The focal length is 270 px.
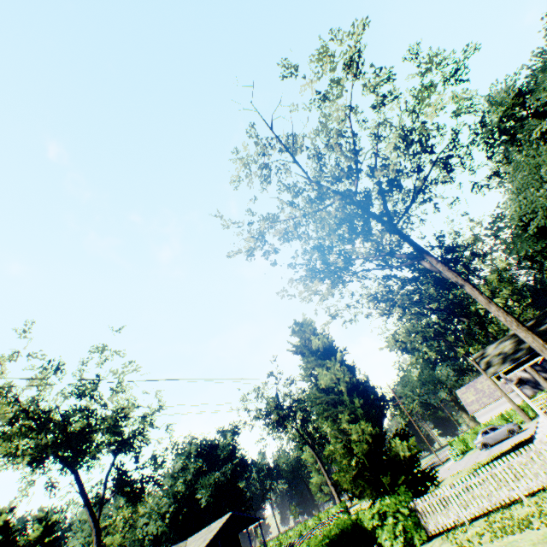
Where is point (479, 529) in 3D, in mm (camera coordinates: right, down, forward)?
(7874, 9805, 10477)

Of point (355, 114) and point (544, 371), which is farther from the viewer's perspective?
point (544, 371)

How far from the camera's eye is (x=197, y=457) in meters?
57.6

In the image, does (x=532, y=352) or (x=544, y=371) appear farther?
(x=544, y=371)

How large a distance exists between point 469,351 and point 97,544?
152 feet

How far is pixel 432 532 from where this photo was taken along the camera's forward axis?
12.1 m

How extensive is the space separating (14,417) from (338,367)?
26.1 meters

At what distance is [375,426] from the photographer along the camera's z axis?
65.9ft

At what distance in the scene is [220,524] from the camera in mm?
36406

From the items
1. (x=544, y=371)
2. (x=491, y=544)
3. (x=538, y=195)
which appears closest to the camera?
(x=491, y=544)

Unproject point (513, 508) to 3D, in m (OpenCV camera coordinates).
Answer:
(9.38, 9.17, 10.70)

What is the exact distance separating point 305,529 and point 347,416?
3330cm

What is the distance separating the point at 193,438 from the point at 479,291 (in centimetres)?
6343

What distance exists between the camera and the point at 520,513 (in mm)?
9875

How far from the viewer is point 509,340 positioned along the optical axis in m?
22.0

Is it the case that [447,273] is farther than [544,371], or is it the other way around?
[544,371]

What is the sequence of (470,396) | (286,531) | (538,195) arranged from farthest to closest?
(470,396) > (286,531) > (538,195)

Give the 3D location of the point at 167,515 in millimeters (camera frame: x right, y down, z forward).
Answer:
(-18408, 41916, 47312)

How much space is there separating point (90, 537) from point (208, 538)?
7094 cm

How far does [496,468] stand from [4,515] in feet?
250

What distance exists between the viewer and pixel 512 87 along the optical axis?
26.3 meters

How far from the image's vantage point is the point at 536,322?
21.5 m

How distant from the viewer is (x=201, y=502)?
169 ft
